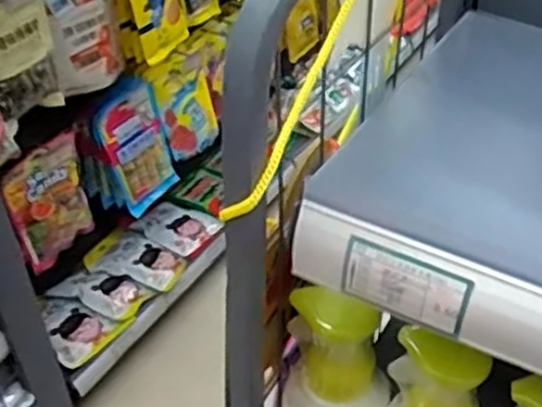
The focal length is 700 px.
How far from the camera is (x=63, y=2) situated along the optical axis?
1.393m

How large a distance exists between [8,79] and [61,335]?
1.833 feet

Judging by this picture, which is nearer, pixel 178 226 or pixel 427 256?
pixel 427 256

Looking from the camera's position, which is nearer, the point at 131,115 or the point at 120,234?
the point at 131,115

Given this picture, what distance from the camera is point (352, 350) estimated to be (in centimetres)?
45.6

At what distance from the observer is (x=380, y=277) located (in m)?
0.353

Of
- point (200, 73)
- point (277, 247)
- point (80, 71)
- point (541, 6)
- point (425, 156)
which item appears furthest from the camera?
point (200, 73)

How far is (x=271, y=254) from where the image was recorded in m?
0.459

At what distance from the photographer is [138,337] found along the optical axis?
1669mm

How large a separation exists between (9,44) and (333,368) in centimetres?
101.8

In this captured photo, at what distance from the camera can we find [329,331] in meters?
0.451

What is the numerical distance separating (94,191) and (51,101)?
1.021ft

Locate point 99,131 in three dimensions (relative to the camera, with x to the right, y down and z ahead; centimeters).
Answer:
(-34.8, -15.1, 157.2)

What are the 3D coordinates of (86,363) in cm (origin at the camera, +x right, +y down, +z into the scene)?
(-37.8, 34.0, 158.4)

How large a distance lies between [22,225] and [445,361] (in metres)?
1.202

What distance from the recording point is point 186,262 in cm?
171.5

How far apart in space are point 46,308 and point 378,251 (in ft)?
4.571

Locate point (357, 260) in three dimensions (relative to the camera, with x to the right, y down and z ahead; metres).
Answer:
(0.045, 0.030, 0.358)

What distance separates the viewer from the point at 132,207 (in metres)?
1.628

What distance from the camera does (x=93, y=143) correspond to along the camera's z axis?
156.8 centimetres

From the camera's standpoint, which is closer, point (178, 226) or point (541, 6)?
point (541, 6)

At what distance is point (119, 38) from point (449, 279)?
4.198 feet

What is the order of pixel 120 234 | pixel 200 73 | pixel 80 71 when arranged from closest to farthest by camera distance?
pixel 80 71, pixel 200 73, pixel 120 234
